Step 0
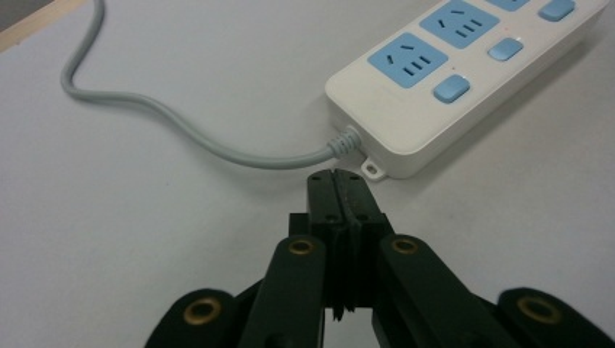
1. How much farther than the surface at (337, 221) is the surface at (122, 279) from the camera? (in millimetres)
99 mm
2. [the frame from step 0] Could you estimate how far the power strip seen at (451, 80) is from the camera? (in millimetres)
169 mm
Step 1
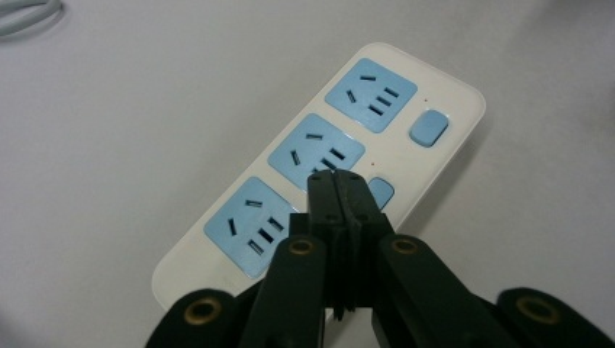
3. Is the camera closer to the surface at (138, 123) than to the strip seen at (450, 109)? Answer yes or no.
No
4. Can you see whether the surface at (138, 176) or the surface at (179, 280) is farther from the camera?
The surface at (138, 176)
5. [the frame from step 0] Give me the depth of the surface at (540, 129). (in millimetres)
179 mm
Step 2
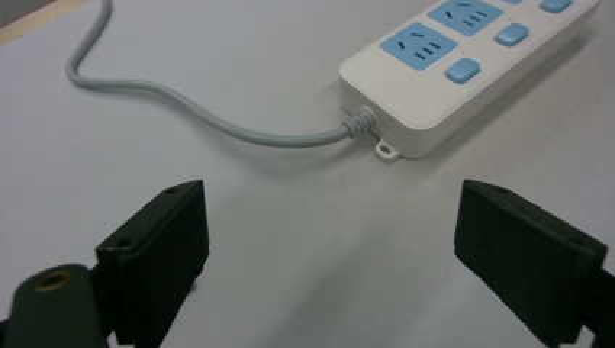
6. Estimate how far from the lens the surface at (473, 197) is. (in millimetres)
90 mm
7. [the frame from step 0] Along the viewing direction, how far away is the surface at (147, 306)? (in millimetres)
170 mm
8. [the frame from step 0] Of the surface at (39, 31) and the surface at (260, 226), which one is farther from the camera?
The surface at (39, 31)
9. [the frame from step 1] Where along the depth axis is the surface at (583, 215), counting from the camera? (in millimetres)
148 mm
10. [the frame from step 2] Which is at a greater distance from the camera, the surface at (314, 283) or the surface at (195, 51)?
The surface at (195, 51)
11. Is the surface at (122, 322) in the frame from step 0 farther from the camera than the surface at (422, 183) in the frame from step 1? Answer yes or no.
Yes
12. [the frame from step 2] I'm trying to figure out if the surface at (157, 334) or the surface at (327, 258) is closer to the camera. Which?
The surface at (157, 334)
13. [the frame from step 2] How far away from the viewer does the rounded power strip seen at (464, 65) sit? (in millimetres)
174 mm
